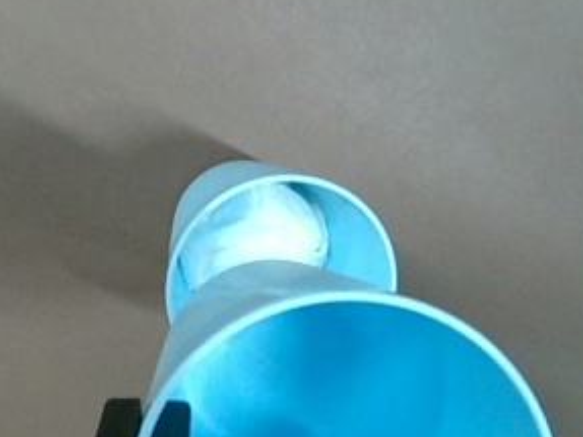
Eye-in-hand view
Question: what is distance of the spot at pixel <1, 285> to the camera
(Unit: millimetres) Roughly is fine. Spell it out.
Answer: Three hundred fifteen millimetres.

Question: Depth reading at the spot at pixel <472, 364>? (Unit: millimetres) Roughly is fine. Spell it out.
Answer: One hundred seventy-one millimetres.

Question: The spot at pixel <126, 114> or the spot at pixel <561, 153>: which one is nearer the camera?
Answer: The spot at pixel <126, 114>.

